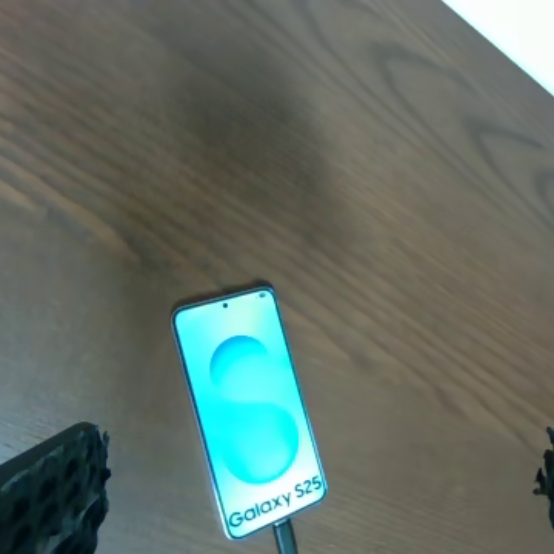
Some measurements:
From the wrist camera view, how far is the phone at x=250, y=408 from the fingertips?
230 millimeters

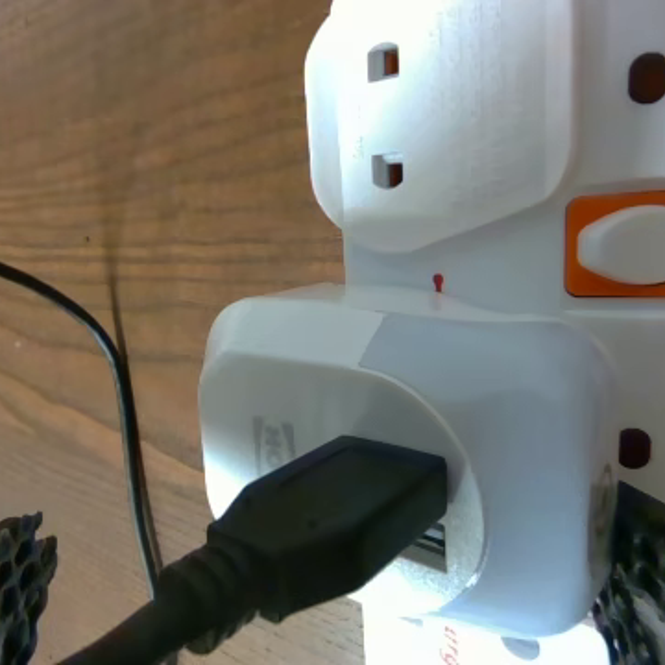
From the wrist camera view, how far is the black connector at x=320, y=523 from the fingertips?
38 millimeters

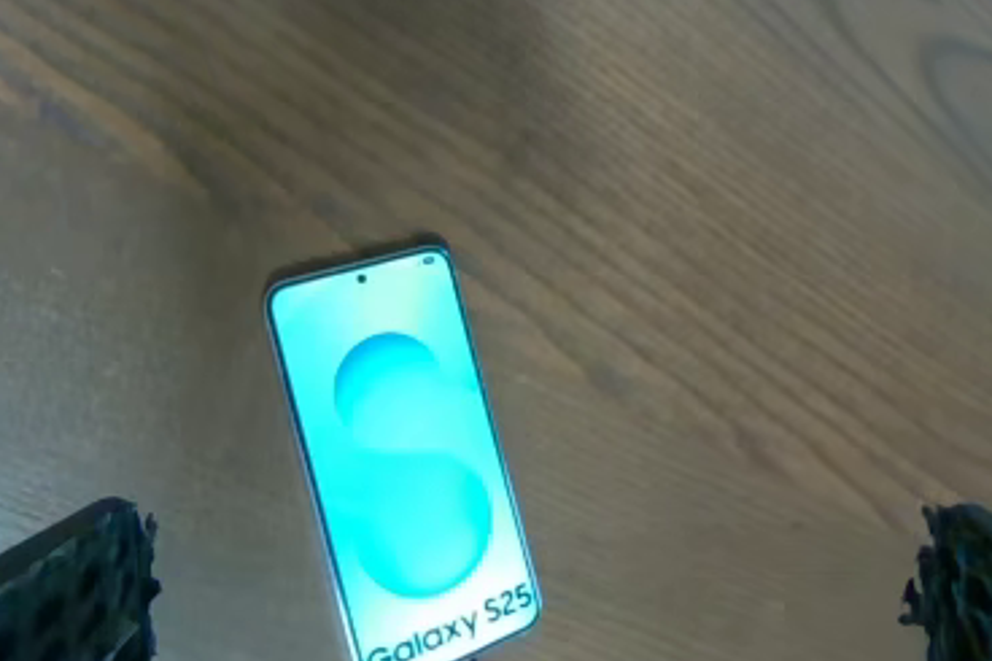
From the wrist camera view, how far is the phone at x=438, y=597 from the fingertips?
234 millimeters

